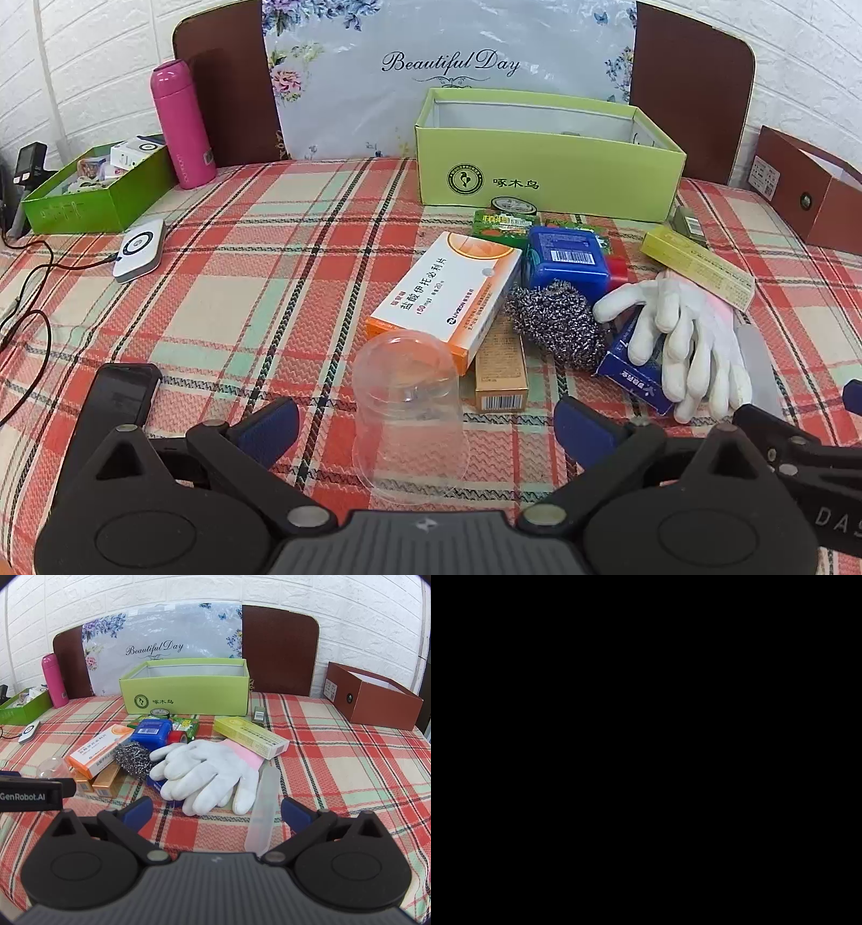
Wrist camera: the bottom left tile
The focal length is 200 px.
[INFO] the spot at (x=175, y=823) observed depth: 224 mm
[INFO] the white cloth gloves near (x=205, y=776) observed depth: 231 mm
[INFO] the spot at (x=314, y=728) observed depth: 386 mm
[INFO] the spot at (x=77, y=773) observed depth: 251 mm
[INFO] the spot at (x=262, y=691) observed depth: 539 mm
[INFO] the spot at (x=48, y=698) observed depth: 508 mm
